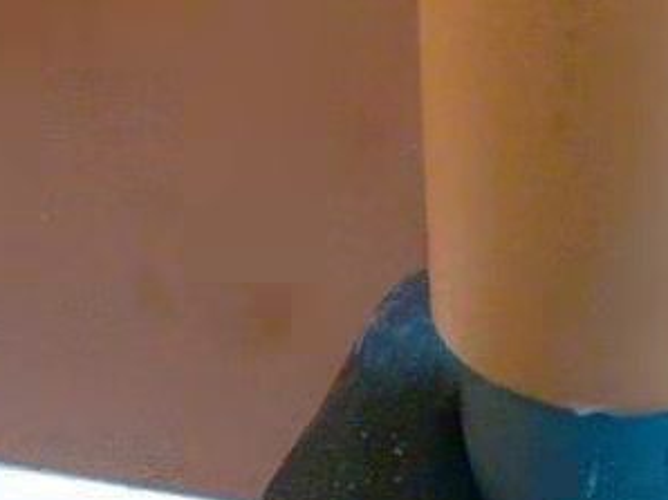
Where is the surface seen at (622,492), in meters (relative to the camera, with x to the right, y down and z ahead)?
(0.020, 0.017, 0.061)

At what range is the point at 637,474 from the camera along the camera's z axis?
60 millimetres

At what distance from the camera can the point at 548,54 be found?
0.210 feet

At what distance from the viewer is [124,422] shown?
932 mm

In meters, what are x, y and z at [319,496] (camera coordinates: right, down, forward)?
(-0.001, 0.017, 0.064)

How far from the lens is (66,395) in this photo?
913 millimetres

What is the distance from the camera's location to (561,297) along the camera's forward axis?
59 millimetres

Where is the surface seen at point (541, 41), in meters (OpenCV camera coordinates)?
(0.015, -0.015, 0.064)

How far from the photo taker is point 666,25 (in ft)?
0.197

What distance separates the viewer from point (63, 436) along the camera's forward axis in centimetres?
94.6

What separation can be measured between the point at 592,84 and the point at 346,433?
0.031m

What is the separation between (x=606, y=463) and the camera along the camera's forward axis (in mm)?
60

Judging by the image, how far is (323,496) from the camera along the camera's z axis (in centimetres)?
6.4

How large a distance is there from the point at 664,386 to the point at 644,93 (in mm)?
21
